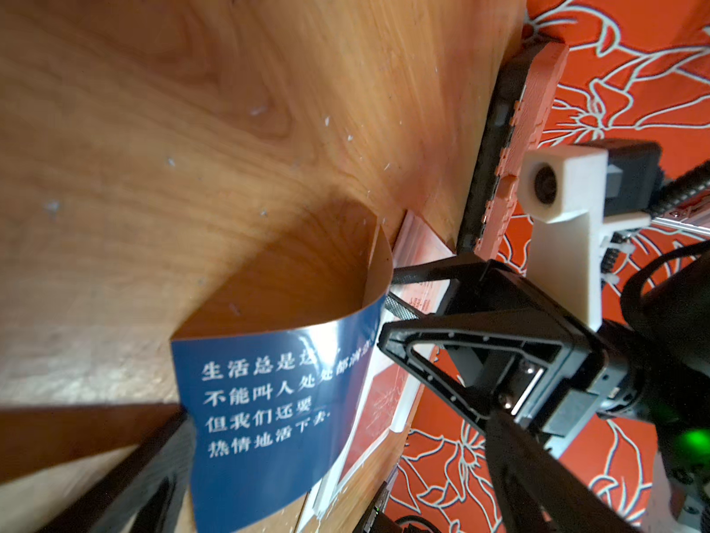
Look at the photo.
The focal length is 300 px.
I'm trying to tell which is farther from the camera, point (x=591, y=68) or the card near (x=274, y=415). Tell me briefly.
The farther one is point (x=591, y=68).
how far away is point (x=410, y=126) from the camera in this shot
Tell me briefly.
6.6 in, roughly.
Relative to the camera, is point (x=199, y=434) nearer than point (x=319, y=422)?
Yes.
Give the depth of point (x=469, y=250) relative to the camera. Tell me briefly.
Roughly 18.5 in.
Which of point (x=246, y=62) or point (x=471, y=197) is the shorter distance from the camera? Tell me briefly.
That's point (x=246, y=62).
